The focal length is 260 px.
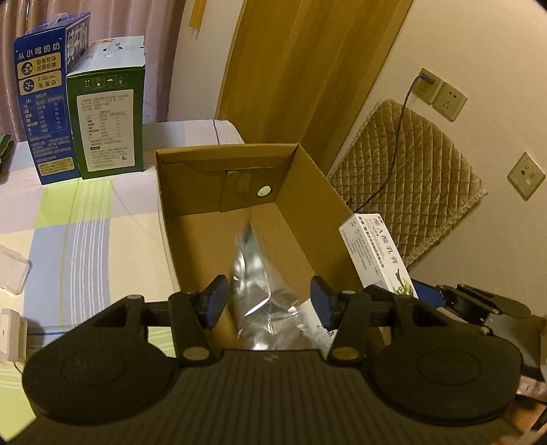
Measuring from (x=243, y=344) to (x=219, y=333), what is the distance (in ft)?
0.11

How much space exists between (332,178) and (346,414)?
2.815ft

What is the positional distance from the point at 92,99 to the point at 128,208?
185 mm

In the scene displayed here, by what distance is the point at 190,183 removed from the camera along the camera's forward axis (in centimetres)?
33.8

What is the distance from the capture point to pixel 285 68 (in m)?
0.56

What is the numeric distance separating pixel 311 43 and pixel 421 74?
0.32 metres

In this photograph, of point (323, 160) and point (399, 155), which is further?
point (323, 160)

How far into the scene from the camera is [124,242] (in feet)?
1.07

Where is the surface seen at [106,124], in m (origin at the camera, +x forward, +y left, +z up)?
(0.317, 0.258, 0.148)

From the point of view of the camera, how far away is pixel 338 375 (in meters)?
0.05

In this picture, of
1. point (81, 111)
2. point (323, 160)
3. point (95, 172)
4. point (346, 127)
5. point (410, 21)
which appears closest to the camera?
point (81, 111)

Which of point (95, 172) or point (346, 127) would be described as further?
point (346, 127)

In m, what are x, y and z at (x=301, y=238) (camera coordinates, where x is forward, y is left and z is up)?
(0.409, -0.048, -0.031)

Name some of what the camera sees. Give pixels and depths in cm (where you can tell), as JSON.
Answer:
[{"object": "green carton", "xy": [106, 119], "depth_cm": 31.2}, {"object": "blue milk carton", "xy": [44, 102]}, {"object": "silver foil bag", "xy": [253, 280], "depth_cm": 35.0}, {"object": "open cardboard box", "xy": [225, 150], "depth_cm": 32.0}, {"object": "ointment box", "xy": [373, 253], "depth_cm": 20.2}, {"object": "clear plastic case", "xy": [10, 270]}]

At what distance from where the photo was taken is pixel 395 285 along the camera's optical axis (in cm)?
19.0

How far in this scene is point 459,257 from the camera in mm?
575

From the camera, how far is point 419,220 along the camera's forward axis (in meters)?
0.60

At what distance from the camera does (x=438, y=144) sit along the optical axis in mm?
541
